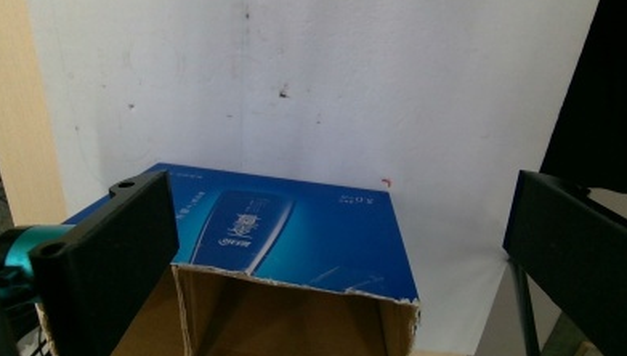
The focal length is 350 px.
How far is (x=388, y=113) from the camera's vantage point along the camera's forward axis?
1.077 ft

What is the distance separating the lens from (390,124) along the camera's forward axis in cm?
33.2

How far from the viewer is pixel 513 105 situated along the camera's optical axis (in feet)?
1.048

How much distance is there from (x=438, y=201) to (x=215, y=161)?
0.762 feet

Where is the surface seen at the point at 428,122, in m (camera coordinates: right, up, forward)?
(0.109, 0.052, 0.329)

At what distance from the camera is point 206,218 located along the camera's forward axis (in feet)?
0.869

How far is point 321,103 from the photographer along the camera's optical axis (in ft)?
1.079

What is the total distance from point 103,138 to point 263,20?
20.7cm

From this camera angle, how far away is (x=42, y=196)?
0.400 m

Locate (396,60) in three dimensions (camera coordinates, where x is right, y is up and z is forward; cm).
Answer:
(7.4, 10.6, 31.1)

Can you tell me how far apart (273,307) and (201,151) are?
169 mm

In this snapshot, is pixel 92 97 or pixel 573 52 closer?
pixel 573 52

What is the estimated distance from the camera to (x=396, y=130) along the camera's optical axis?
334mm

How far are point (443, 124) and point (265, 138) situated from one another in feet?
0.562

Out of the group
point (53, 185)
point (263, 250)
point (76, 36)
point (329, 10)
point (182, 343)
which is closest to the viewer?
point (263, 250)

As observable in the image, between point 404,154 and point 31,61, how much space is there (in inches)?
15.10

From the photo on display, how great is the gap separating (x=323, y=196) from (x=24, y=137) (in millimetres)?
335

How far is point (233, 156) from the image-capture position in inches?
13.93

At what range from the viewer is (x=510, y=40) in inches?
11.83

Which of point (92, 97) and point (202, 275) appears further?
point (92, 97)

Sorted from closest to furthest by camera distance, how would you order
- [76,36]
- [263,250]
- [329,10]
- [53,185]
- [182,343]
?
1. [263,250]
2. [182,343]
3. [329,10]
4. [76,36]
5. [53,185]

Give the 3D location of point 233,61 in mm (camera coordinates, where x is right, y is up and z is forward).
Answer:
(-74, 108, 320)

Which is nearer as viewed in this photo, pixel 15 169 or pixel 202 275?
pixel 202 275
